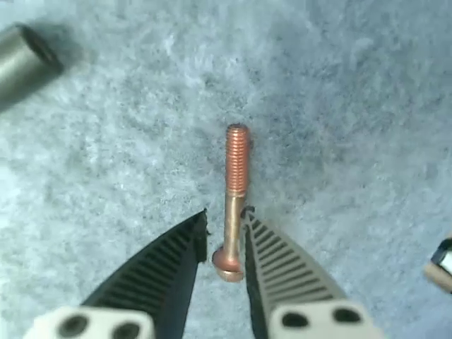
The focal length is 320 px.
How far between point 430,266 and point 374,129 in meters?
0.126

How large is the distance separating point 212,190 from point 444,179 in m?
0.128

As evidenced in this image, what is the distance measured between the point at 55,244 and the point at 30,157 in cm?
4.3

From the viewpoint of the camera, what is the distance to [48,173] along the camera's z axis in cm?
12.5

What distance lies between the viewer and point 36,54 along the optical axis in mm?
94

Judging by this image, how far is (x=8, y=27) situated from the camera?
0.099 metres

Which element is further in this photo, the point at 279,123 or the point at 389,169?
the point at 389,169

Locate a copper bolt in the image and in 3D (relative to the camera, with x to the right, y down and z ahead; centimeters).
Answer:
(237, 185), at (0.5, 0.7, 13.8)

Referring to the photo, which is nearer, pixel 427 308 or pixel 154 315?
pixel 154 315

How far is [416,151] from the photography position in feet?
0.524

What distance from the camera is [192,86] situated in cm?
12.0

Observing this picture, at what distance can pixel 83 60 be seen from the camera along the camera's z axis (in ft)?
0.357

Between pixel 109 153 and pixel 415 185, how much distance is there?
0.506 ft

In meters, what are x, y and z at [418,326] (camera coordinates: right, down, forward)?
(0.152, 0.125, 0.251)

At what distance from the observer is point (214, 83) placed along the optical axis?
12.2 cm

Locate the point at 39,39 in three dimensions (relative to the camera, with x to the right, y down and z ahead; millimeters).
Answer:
(-59, -41, 102)

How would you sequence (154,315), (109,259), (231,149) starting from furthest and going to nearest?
(109,259) → (231,149) → (154,315)

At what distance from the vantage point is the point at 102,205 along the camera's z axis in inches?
5.38
